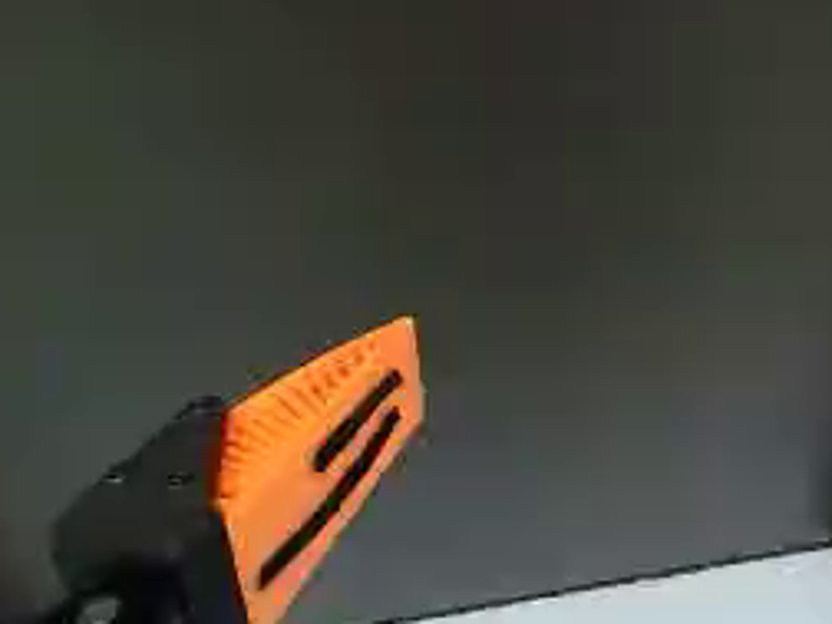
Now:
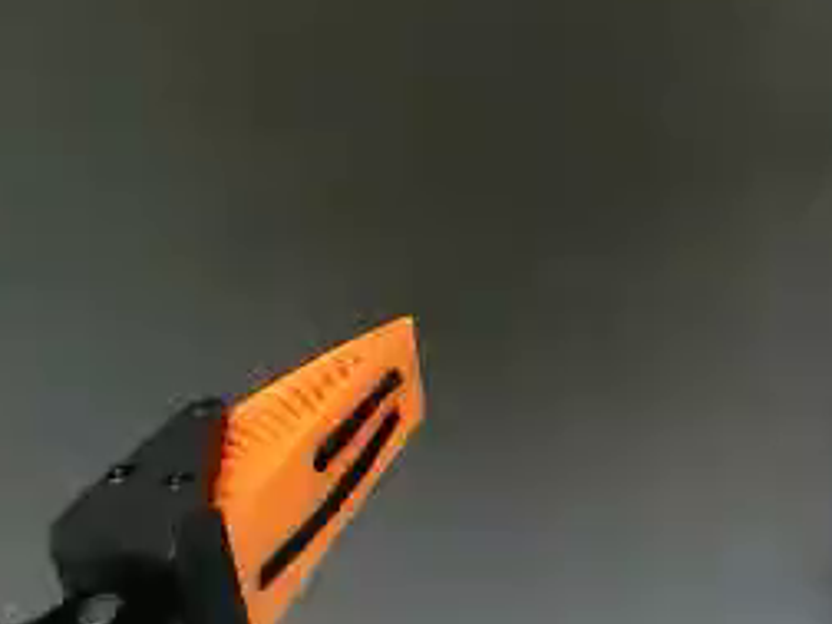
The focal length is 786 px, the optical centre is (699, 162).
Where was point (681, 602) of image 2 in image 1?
[677, 441]
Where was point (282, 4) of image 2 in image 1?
out of view
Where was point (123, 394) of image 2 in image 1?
[242, 178]
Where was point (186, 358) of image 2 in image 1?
[293, 146]
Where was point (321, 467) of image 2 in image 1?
on the gripper
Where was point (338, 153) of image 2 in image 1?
out of view
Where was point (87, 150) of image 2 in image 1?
out of view
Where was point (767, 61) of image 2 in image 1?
out of view
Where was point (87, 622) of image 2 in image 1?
on the gripper
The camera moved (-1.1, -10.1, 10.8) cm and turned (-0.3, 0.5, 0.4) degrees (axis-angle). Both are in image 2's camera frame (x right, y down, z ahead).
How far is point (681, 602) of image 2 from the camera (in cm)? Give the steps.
Match in image 1: (677, 441)
Lens distortion: small
Corrected for the turn = (677, 441) rotated by (0.3, -0.5, -0.4) degrees = (672, 437)
Disparity in y = 437 − 602 = -165 px
Pixels from centre = 437 − 162 = 275 px
Depth = (focal length × move down − pixels from centre × move ahead) ÷ disparity = (786 × (-10.1) − 275 × 10.8) ÷ (-165) = (-7938.6 − 2970) ÷ (-165) = -10908.6 ÷ (-165) = 66.1 cm
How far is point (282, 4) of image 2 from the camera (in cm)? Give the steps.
Match in image 1: out of view, so can't triangulate
Estimated depth ≈ 26.3 cm
